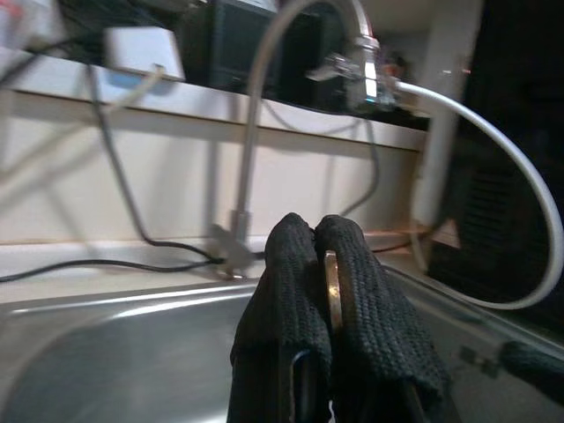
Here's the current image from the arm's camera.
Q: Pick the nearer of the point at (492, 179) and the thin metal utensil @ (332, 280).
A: Of the point at (492, 179) and the thin metal utensil @ (332, 280), the lower depth value goes to the thin metal utensil @ (332, 280).
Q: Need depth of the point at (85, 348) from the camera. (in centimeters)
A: Looking through the camera, the point at (85, 348) is about 33.5 cm away.
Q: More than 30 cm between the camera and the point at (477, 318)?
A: yes
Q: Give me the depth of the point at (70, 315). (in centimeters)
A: The point at (70, 315) appears at a camera distance of 34.6 cm.
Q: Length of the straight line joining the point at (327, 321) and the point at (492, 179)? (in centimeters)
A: A string stretched from the point at (327, 321) to the point at (492, 179) would measure 52.1 cm.
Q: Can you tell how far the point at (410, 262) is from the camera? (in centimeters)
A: As far as I can tell, the point at (410, 262) is 63.6 cm from the camera.
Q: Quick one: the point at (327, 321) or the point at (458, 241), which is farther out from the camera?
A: Between the point at (458, 241) and the point at (327, 321), the more distant from the lens is the point at (458, 241).
